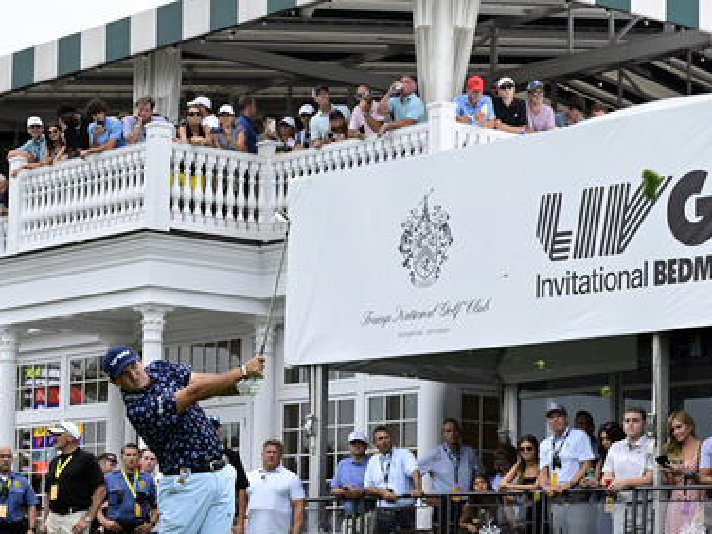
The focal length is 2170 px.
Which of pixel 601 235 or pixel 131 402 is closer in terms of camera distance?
pixel 131 402

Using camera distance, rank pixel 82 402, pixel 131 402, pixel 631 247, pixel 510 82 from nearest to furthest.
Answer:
pixel 131 402, pixel 631 247, pixel 510 82, pixel 82 402

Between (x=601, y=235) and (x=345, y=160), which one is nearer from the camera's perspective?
(x=601, y=235)

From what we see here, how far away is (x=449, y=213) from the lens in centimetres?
1827

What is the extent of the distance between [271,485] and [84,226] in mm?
5981

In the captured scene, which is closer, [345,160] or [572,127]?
[572,127]

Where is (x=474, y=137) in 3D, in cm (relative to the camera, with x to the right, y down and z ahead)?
(117, -128, 2148)

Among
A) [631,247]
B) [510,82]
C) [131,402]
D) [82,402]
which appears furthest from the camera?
[82,402]

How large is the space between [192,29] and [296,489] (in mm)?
7350

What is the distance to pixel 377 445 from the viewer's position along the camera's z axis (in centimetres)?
1975

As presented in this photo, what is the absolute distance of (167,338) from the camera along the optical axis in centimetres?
2589

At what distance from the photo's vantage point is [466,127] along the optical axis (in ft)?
70.2

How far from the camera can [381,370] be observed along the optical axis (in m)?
20.2

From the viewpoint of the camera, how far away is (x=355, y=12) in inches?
961

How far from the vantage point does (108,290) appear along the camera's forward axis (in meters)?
23.7

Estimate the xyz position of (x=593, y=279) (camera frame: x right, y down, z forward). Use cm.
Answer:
(185, 10, 1685)

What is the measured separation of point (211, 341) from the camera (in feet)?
83.2

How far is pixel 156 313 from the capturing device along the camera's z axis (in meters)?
23.2

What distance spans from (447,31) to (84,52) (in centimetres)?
597

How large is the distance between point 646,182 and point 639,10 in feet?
22.1

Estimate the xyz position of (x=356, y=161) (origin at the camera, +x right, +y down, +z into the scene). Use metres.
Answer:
(0.01, -1.08, 22.26)

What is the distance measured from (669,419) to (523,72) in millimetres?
10224

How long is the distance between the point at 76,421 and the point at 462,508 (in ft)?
35.6
